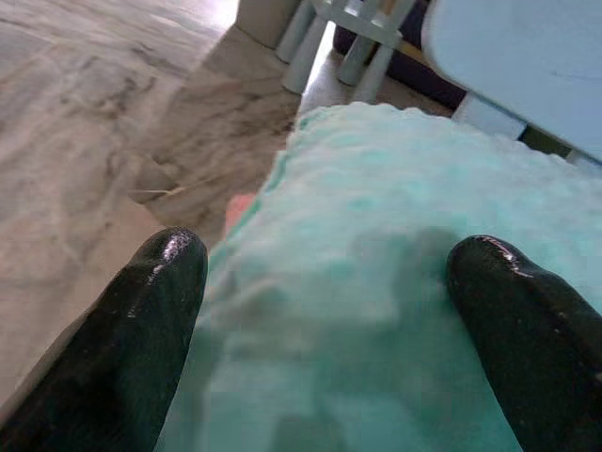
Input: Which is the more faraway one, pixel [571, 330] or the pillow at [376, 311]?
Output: The pillow at [376, 311] is more distant.
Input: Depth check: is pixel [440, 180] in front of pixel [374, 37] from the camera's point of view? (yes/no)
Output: yes
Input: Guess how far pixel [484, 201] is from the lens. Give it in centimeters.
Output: 14.2 cm or so.
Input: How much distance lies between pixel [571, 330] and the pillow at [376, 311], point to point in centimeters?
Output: Estimated: 4.3 cm.
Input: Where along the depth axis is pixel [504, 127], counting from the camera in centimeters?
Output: Close to 28.7 cm.
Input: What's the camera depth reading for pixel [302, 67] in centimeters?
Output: Close to 126.1 cm.
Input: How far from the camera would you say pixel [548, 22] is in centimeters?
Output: Estimated at 24.9 cm.
